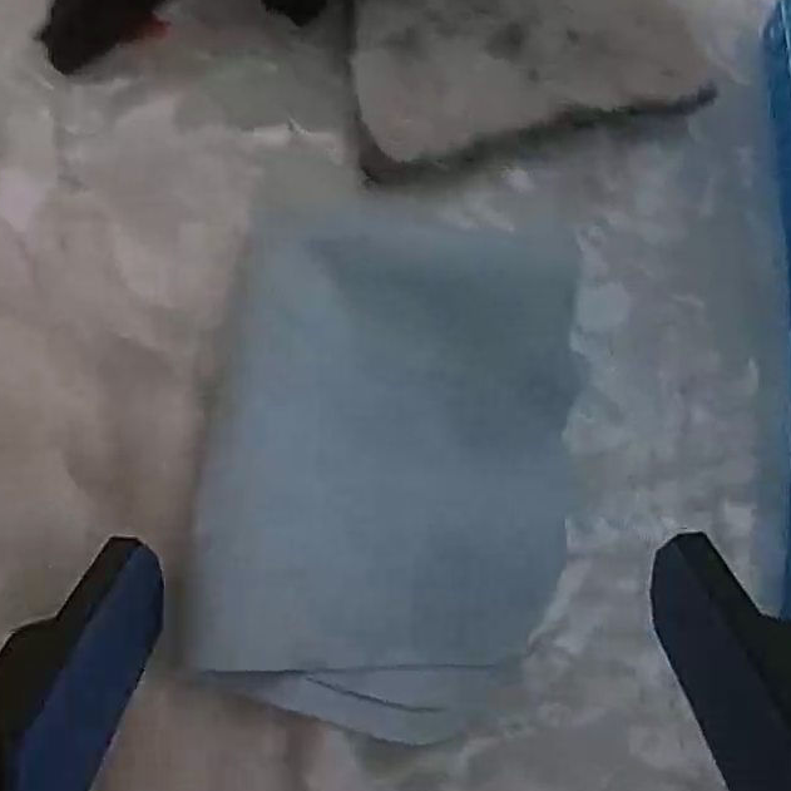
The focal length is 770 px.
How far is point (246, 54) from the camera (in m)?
0.156
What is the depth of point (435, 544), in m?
0.122
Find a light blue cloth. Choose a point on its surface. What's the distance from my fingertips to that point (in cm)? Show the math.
Where the fingertips would meet: at (420, 550), depth ≈ 12.9 cm
Light blue cloth: at (389, 473), depth ≈ 12.4 cm
Forward = object depth − fingertip depth = 12.4 − 12.9 = -0.5 cm
Right of the fingertips ≈ -0.5 cm
Down from the fingertips ≈ -1.5 cm
Distance = √(forward² + right² + down²) = √((-0.5)² + (-0.5)² + (-1.5)²) = 1.7 cm
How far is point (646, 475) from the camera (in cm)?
13.7
